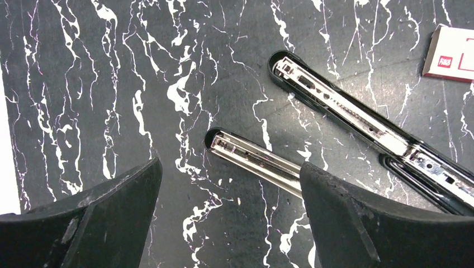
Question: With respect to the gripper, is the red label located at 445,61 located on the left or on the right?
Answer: Right

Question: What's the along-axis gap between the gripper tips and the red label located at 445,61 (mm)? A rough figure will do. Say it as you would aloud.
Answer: Ninety-five millimetres

